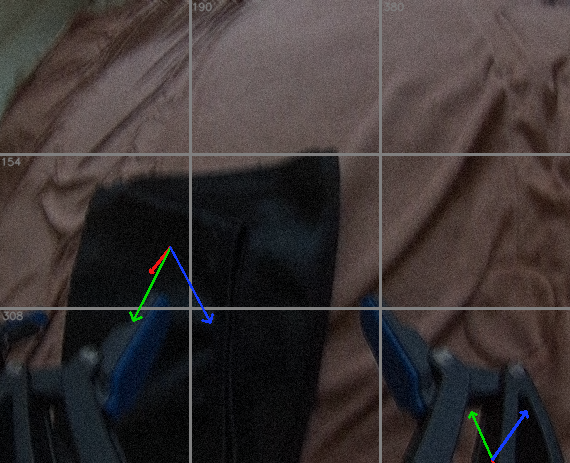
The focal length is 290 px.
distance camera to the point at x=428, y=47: 24.6 cm
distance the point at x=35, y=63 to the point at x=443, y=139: 138.7 cm
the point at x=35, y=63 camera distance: 73.8 cm
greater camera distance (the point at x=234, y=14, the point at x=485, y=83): The point at x=234, y=14
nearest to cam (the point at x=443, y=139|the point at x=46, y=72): The point at x=443, y=139
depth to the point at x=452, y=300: 16.2 cm
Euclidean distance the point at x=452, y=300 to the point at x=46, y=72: 117.1 cm
